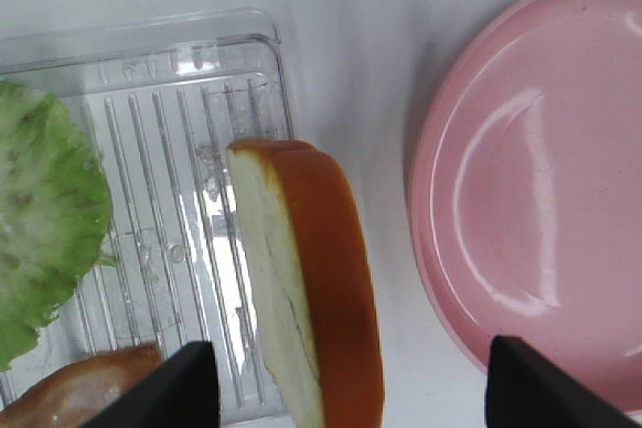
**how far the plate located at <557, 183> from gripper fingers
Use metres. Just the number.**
0.197

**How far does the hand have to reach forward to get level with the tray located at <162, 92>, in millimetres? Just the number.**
163

